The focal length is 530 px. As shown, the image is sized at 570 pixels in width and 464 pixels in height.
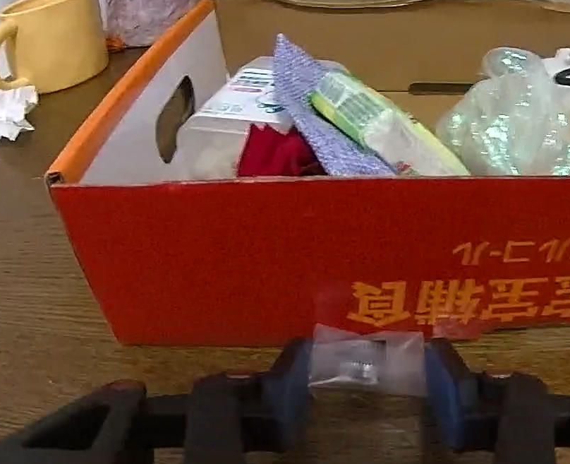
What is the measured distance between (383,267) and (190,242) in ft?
0.186

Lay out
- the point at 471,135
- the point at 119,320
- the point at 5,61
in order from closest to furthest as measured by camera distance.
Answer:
the point at 119,320 → the point at 471,135 → the point at 5,61

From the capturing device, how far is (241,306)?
0.169 metres

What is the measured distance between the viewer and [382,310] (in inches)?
6.49

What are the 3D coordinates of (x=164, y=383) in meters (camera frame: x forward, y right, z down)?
(0.175, -0.043, 0.052)

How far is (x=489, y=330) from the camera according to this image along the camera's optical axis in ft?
0.585

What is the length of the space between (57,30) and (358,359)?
1.246 ft

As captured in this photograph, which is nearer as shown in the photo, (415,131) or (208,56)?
(415,131)

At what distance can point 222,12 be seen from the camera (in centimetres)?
32.8

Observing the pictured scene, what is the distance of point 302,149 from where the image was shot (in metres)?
0.191

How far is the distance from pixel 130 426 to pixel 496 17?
331mm

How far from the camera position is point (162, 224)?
0.485ft

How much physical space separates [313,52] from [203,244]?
0.230 meters

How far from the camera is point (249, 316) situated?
17.2 cm

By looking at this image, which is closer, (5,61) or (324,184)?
(324,184)

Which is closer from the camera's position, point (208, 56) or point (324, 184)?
point (324, 184)

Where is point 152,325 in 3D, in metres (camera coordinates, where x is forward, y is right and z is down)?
(0.180, -0.047, 0.032)

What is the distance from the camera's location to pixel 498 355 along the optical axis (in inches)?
6.65

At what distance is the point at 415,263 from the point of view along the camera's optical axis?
150 mm

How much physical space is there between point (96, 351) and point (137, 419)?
10.9 cm

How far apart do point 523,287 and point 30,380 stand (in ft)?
0.590

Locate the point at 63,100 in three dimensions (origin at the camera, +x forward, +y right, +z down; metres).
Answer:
(0.402, -0.186, -0.106)

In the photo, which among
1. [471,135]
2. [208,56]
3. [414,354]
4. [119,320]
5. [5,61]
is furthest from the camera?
[5,61]
